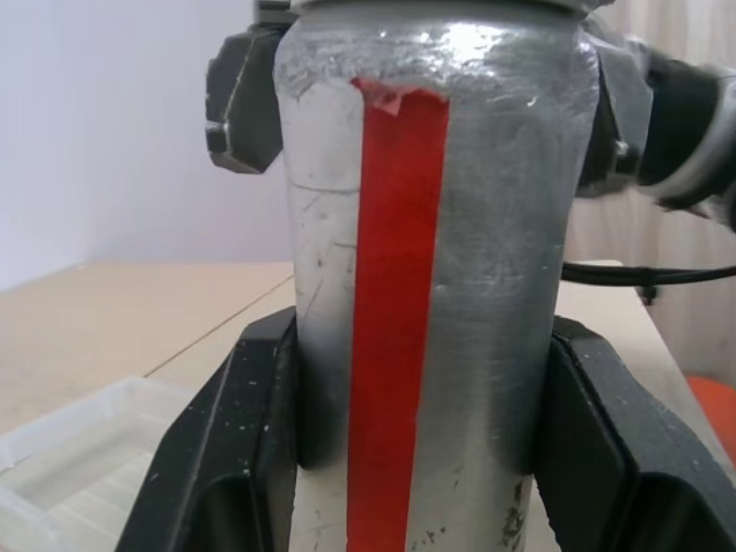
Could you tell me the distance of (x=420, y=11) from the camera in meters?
0.062

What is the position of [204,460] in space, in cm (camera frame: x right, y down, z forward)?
(-1.9, 2.2, 6.1)

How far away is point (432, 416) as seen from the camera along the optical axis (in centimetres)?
7.4

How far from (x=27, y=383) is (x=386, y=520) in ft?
1.363

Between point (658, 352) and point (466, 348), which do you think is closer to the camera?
point (466, 348)

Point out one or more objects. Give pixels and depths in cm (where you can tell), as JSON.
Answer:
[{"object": "clear plastic box", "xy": [65, 474]}, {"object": "jar", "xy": [430, 319], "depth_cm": 6.9}]

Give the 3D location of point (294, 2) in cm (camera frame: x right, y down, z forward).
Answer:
(-1.0, -3.6, 7.1)

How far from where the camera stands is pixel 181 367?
1.332 feet

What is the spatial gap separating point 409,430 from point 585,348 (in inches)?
1.16

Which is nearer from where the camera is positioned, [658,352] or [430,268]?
[430,268]

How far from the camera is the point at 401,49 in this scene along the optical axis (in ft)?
0.202

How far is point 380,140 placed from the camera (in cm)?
6.3

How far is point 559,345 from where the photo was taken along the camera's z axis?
82mm

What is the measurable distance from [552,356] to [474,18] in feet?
0.161

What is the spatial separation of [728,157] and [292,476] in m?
0.236

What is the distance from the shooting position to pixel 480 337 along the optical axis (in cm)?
7.1

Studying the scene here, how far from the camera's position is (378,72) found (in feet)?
0.203
